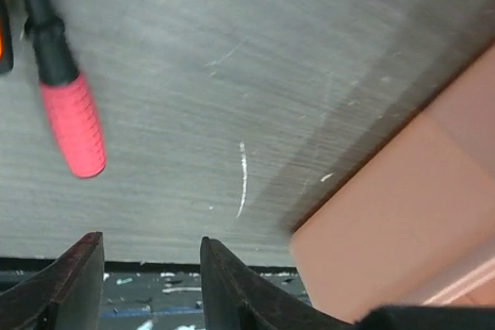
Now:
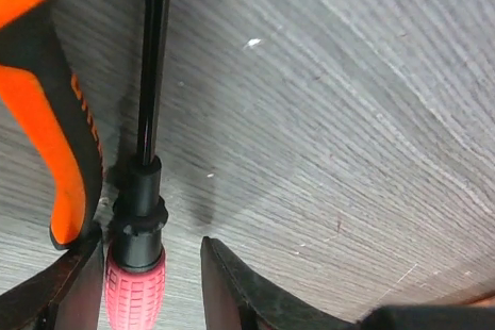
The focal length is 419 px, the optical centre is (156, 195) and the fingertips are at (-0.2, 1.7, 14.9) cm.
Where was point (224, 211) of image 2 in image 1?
[122, 22]
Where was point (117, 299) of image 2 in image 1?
[54, 125]
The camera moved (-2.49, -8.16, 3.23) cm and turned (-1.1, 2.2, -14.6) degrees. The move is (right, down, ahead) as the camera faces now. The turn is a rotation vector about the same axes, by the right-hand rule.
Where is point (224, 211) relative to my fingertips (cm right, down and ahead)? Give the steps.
In image 1: (122, 22)
Lens distortion: small
Without the rotation = (122, 22) rotated by (1.1, -2.2, 14.6) degrees = (152, 7)
Parallax in y = 7 - 211 = -204 px
Pixels from centre = 7 - 195 = -188 px
Depth = (focal length * move down - pixels from centre * move ahead) / parallax = (419 * (-8.16) - (-188) * 3.23) / (-204) = (-3419.04 - (-607.24)) / (-204) = -2811.8 / (-204) = 13.8 cm
Right of the camera = (x - centre x) * depth / focal length = (224 - 156) * 13.8 / 419 = 2.2 cm
Down from the camera = (y - centre y) * depth / focal length = (211 - 195) * 13.8 / 419 = 0.5 cm
Offset = (right, down, depth) - fingertips = (2.2, 0.5, 13.8) - (-0.2, 1.7, 14.9) = (2.4, -1.2, -1.1) cm
Would the fingertips close on that exact spot? maybe
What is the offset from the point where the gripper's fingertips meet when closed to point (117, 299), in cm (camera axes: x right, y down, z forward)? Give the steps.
In image 1: (54, 125)
Lens distortion: small
Without the rotation = (54, 125) rotated by (1.1, -2.2, 14.6) degrees = (59, 90)
Parallax in y = 90 - 299 = -209 px
Pixels from centre = 90 - 195 = -105 px
Depth = (focal length * move down - pixels from centre * move ahead) / parallax = (419 * (-8.16) - (-105) * 3.23) / (-209) = (-3419.04 - (-339.15)) / (-209) = -3079.89 / (-209) = 14.7 cm
Right of the camera = (x - centre x) * depth / focal length = (117 - 156) * 14.7 / 419 = -1.4 cm
Down from the camera = (y - centre y) * depth / focal length = (299 - 195) * 14.7 / 419 = 3.6 cm
Offset = (right, down, depth) - fingertips = (-1.4, 3.6, 14.7) - (-0.2, 1.7, 14.9) = (-1.2, 1.9, -0.2) cm
Would the fingertips close on that exact spot? maybe
